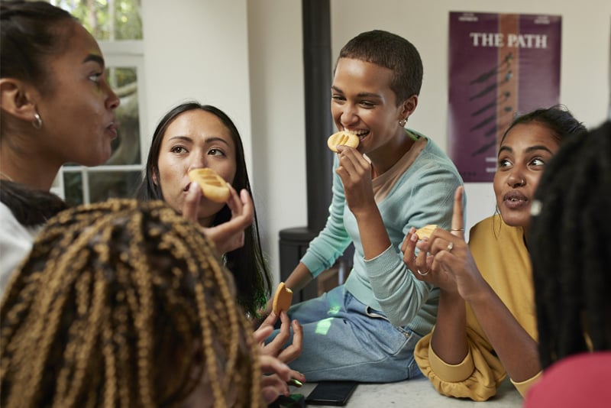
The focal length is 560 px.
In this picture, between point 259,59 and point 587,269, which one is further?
point 259,59

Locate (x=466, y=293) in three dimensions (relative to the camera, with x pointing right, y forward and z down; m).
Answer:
(0.30, 1.05, 0.17)

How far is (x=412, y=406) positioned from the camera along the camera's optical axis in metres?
1.19

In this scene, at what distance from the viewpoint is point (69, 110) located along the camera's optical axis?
1.03m

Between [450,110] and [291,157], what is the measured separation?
3.44 ft

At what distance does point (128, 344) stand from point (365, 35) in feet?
3.68

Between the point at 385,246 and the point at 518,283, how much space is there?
0.32m

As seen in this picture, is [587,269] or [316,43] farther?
[316,43]

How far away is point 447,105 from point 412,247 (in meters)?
2.58

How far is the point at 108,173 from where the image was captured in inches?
136

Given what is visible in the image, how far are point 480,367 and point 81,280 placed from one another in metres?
0.90

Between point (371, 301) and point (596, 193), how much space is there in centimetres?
91

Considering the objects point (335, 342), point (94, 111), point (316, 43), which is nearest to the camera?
point (94, 111)

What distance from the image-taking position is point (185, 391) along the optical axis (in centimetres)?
65

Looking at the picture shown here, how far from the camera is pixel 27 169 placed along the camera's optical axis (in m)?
1.03

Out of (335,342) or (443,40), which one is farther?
(443,40)

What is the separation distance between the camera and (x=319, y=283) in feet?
10.7

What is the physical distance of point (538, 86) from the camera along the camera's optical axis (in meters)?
3.58

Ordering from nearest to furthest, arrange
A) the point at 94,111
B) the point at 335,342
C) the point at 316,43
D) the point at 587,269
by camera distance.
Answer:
the point at 587,269 < the point at 94,111 < the point at 335,342 < the point at 316,43

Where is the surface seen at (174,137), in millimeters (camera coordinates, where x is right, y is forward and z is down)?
(-329, 1402, -166)

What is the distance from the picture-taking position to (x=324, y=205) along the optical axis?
3164 millimetres

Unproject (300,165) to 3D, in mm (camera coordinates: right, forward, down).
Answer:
(-30, 3418, -236)

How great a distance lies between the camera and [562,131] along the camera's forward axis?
1247 mm
